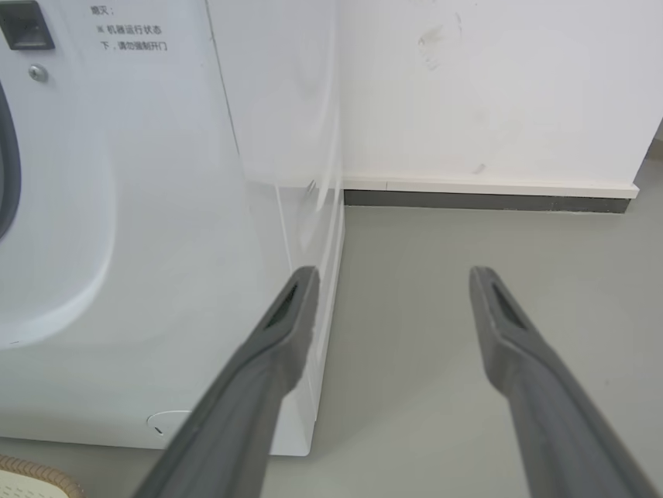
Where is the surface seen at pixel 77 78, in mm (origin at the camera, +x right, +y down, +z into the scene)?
(-131, -88, 215)

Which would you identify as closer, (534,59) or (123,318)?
(123,318)

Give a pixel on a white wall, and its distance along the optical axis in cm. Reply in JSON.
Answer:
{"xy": [498, 82], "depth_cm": 70.4}

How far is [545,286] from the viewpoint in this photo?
678 millimetres

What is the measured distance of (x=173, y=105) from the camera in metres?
0.199

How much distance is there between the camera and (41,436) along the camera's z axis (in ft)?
1.625

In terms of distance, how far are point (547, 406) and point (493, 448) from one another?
1.633ft

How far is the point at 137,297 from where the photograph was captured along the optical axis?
29.5 centimetres

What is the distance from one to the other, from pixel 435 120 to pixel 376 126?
0.404 ft

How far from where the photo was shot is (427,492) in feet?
1.450

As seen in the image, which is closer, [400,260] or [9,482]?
[9,482]

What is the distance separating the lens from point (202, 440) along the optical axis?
0.218ft

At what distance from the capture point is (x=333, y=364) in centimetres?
59.9

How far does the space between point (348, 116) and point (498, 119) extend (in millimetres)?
308

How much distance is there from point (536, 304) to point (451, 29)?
52.0cm

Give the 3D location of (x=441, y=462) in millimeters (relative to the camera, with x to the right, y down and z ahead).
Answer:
(139, 273, 466)

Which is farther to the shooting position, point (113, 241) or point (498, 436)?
point (498, 436)

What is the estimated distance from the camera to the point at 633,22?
60.1 cm
